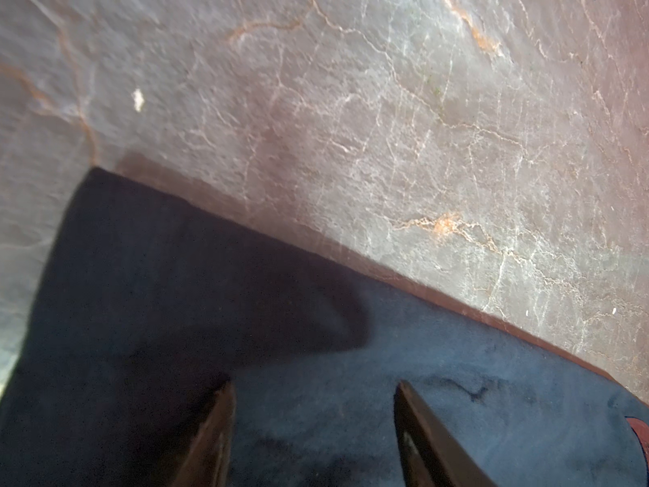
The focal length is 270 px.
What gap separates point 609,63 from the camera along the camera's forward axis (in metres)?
0.24

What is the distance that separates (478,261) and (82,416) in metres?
0.19

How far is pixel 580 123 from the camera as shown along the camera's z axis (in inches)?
8.79

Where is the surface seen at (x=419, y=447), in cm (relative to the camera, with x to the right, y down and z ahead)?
(2.5, 5.2, 7.5)

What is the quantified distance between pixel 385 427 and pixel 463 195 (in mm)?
121

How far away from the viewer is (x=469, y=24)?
15.1 cm

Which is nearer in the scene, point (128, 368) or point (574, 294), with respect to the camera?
point (128, 368)

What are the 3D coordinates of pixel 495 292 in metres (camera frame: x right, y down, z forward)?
(0.109, 0.030, 0.180)

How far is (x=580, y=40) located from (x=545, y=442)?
286mm

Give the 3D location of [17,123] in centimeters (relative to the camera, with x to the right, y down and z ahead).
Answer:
(-7.9, -2.9, 6.7)

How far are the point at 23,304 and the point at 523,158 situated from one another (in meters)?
0.25

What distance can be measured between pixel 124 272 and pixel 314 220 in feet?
0.22

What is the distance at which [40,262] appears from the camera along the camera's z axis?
71 millimetres

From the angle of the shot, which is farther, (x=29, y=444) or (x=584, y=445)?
(x=584, y=445)

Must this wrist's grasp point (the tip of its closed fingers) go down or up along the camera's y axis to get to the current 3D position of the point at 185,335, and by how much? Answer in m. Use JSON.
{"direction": "up", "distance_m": 0.022}

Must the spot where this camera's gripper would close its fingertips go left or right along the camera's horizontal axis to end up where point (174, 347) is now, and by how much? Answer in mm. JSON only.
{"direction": "left", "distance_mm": 44}

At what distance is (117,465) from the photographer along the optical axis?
0.08 m

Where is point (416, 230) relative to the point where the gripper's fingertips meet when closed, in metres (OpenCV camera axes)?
(0.051, -0.056, 0.047)

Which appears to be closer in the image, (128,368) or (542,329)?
(128,368)

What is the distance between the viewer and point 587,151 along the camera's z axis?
233 millimetres

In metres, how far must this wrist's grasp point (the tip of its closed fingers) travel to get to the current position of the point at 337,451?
0.04

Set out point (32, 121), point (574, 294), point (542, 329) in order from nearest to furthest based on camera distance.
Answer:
point (32, 121) < point (542, 329) < point (574, 294)

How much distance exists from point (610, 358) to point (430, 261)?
29.5 centimetres

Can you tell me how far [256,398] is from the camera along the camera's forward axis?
0.10 metres

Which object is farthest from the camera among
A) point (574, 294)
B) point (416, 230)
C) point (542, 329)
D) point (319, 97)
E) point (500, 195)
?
point (574, 294)

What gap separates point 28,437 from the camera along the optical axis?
2.74 inches

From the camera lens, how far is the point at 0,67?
0.07m
